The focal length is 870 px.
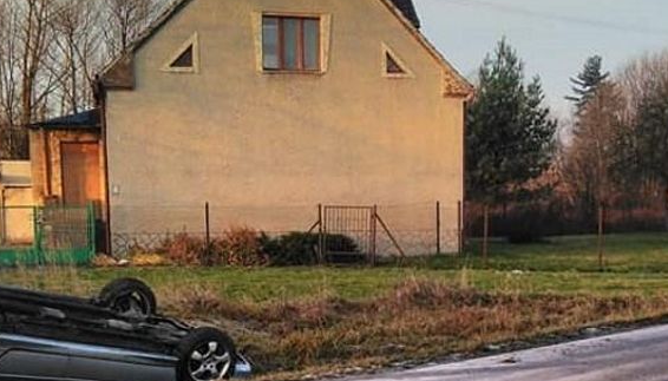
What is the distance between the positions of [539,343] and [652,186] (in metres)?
38.2

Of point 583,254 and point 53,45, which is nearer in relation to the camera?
point 583,254

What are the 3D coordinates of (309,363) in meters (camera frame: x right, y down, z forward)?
(-0.25, 1.86, 9.32)

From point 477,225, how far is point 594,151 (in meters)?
17.7

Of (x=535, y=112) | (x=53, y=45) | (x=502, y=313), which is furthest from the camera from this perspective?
(x=53, y=45)

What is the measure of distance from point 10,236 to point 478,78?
2114 cm

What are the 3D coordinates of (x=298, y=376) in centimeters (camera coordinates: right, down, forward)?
(-33, 172, 800)

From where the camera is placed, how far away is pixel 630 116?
48.5m

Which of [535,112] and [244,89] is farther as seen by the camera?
[535,112]

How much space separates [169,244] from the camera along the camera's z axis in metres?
24.5

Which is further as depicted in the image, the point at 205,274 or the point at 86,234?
the point at 86,234

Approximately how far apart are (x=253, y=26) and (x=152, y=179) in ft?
17.6

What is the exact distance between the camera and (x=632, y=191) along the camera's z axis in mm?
44320

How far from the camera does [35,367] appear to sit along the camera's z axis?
709 cm

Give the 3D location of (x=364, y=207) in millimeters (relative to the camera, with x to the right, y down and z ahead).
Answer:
(937, 508, 26454)

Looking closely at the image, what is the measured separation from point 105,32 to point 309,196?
24018 mm

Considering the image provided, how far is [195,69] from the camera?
2569 cm

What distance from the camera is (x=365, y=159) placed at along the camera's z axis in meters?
26.6

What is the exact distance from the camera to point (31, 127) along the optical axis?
1123 inches

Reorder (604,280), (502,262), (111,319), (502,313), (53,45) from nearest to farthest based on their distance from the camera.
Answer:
(111,319)
(502,313)
(604,280)
(502,262)
(53,45)

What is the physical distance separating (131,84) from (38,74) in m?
21.9

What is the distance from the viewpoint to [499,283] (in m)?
16.9

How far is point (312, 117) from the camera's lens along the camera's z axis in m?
26.3
